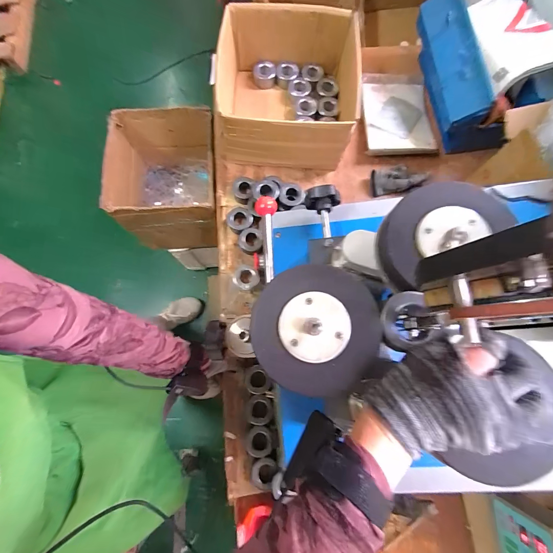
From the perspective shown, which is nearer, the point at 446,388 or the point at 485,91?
the point at 446,388

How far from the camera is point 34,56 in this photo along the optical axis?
62.28 inches

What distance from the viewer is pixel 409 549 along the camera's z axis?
1.998 ft

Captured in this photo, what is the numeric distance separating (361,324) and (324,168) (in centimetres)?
59.8

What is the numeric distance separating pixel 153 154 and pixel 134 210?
0.351 metres

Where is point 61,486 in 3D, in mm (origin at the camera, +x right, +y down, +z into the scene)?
(-278, 271, 378)

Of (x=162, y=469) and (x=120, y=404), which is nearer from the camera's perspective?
(x=120, y=404)

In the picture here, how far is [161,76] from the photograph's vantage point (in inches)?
68.15

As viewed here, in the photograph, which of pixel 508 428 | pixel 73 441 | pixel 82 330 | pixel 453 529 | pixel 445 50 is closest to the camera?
pixel 508 428

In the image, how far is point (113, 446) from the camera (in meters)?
0.493

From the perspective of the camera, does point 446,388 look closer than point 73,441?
Yes

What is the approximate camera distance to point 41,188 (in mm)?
1538

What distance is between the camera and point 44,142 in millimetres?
1594

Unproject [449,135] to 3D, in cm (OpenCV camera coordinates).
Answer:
(44.7, -36.5, 75.8)

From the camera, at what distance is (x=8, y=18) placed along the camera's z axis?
1530 millimetres

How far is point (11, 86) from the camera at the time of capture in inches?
61.41

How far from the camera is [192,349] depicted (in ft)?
1.794

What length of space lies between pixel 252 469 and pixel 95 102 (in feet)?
6.547

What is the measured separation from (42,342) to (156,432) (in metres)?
0.563

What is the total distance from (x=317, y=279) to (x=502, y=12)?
869mm

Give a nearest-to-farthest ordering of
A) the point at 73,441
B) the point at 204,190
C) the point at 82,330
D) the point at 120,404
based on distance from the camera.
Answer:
the point at 82,330 → the point at 73,441 → the point at 120,404 → the point at 204,190

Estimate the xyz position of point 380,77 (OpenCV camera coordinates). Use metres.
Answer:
(0.309, -0.589, 0.868)

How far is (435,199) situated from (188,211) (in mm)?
635
